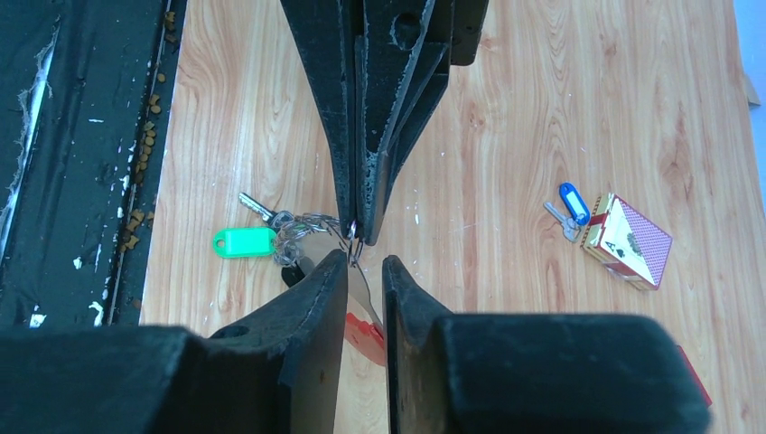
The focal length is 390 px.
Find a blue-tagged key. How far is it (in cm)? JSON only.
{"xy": [567, 192], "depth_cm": 40.6}
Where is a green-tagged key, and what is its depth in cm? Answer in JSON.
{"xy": [246, 241], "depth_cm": 29.1}
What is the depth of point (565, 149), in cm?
41.9
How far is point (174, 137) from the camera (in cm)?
30.1
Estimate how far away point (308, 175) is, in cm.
32.8
